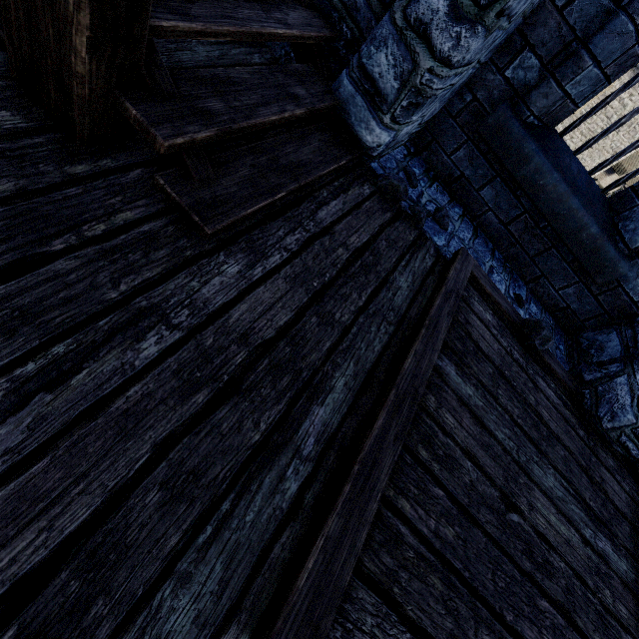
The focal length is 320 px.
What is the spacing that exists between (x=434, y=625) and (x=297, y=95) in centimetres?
277

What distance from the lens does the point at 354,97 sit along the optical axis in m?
2.20

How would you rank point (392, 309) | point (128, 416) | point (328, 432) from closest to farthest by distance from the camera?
point (128, 416) < point (328, 432) < point (392, 309)

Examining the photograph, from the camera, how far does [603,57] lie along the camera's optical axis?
2357 millimetres

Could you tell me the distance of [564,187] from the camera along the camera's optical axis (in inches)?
108

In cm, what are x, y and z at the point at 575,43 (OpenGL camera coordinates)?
(192, 207, -239)

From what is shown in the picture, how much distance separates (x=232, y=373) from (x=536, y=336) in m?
2.59

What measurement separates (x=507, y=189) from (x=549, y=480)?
8.43ft

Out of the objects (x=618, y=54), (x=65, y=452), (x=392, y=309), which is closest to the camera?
(x=65, y=452)

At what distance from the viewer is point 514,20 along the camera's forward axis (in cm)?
214

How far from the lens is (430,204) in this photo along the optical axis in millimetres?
3008

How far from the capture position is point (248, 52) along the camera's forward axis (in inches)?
92.3

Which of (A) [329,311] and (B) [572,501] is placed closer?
(A) [329,311]

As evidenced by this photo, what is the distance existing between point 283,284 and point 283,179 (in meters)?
0.67

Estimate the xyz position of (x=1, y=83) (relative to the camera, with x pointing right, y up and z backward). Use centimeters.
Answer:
(-125, 93, -126)

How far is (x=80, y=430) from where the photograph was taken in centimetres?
97

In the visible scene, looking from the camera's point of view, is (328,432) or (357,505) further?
(328,432)

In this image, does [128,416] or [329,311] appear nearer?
[128,416]

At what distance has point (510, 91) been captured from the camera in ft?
8.93

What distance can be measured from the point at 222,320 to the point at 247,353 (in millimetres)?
178

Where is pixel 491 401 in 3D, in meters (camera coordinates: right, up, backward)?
(1.15, -0.55, -2.13)

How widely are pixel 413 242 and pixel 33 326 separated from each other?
2.42 metres

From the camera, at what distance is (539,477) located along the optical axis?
82.1 inches
